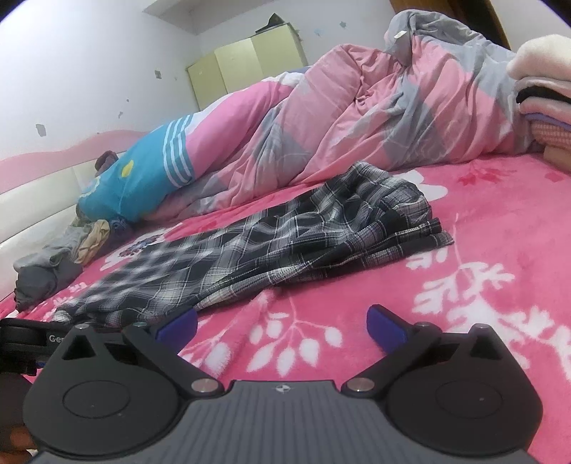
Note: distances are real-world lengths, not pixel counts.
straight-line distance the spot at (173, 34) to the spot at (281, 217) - 273 cm
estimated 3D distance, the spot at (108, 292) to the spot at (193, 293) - 16 cm
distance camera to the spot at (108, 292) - 30 cm
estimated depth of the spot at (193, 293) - 24 cm
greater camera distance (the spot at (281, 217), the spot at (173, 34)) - the spot at (173, 34)
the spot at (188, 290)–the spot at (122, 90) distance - 186 cm
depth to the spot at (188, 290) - 26 cm
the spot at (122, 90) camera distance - 136 cm
